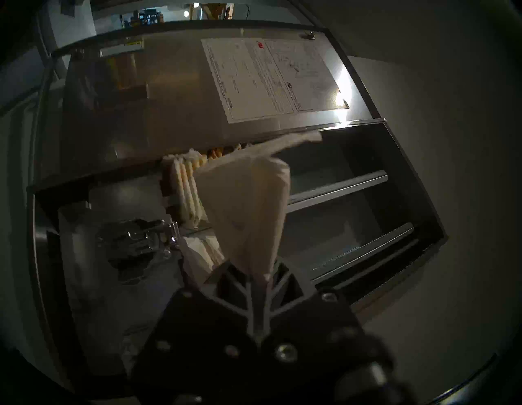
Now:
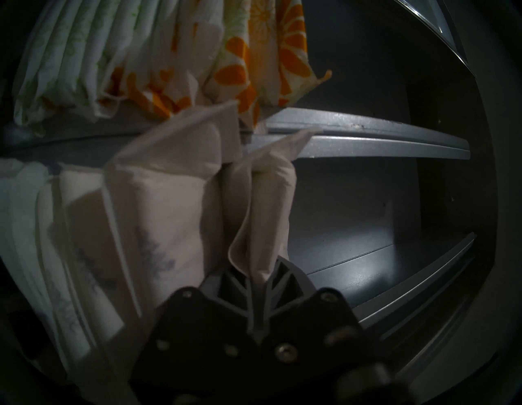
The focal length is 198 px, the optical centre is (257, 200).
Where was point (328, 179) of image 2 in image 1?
[300, 220]
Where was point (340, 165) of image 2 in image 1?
[305, 211]
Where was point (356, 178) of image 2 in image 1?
[318, 215]
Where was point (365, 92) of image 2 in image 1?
[311, 166]
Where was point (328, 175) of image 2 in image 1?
[300, 218]
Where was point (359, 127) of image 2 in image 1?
[292, 200]
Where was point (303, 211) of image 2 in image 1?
[291, 240]
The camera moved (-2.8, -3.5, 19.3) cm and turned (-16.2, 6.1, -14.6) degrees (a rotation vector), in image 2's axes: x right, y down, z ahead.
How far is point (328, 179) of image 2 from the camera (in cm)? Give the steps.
Match in image 1: (300, 220)
Lens distortion: small
Without the rotation = (300, 220) rotated by (16.2, -6.1, 14.6) degrees = (279, 172)
Shift in x = 279 - 328 = -49 px
Pixels from centre = 279 - 257 = 22 px
Depth = (focal length * move right - pixels from centre * move ahead) / shift = (198 * (-2.8) - 22 * 19.3) / (-49) = (-554.4 - 424.6) / (-49) = -979 / (-49) = 20.0 cm
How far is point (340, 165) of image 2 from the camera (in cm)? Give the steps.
Match in image 1: (305, 211)
Lens distortion: small
Without the rotation = (305, 211) rotated by (16.2, -6.1, 14.6) degrees = (287, 164)
Shift in x = 287 - 340 = -53 px
Pixels from centre = 287 - 257 = 30 px
Depth = (focal length * move right - pixels from centre * move ahead) / shift = (198 * (-2.8) - 30 * 19.3) / (-53) = (-554.4 - 579) / (-53) = -1133.4 / (-53) = 21.4 cm
